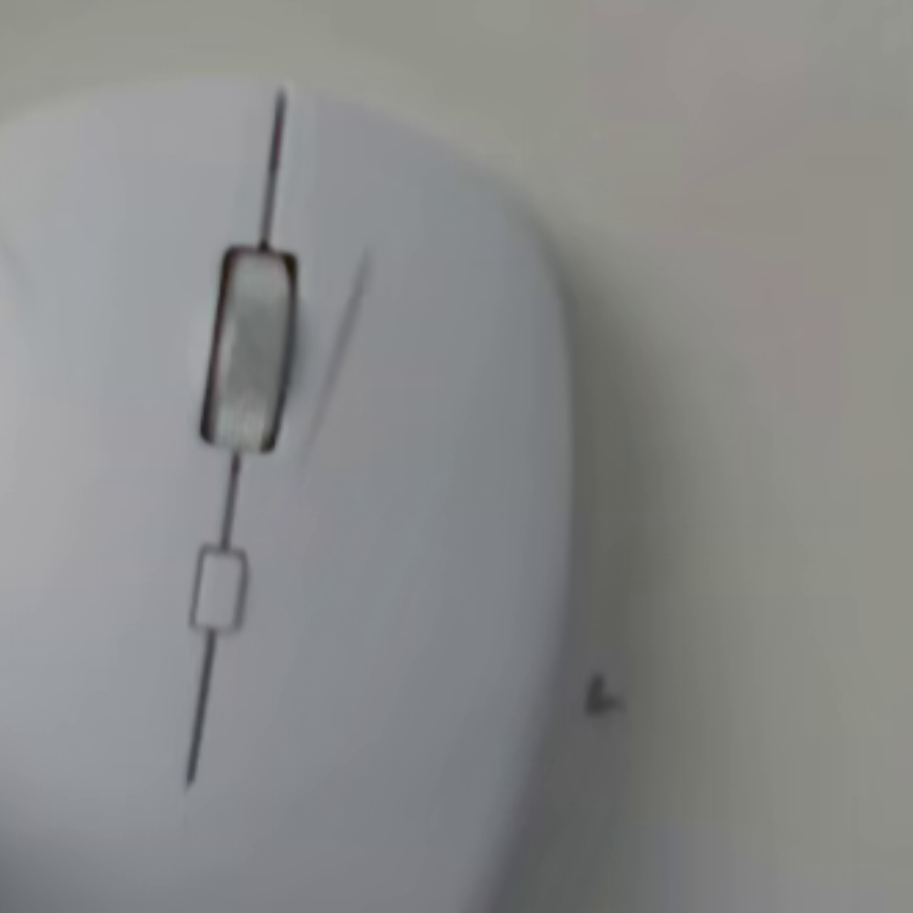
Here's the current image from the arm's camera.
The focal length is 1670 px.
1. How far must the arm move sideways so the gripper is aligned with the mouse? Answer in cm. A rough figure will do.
About 1 centimeter left.
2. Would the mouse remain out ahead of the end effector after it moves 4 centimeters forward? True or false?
False.
